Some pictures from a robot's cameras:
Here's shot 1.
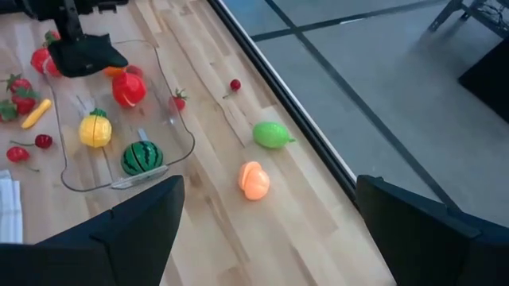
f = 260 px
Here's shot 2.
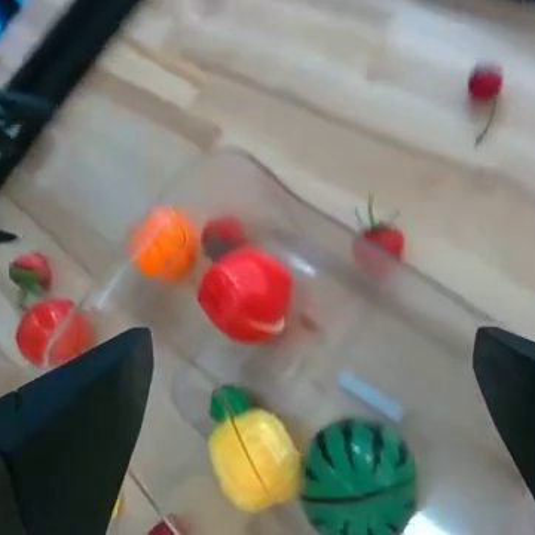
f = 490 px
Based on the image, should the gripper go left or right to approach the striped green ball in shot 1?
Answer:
left
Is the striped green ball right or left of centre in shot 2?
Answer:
right
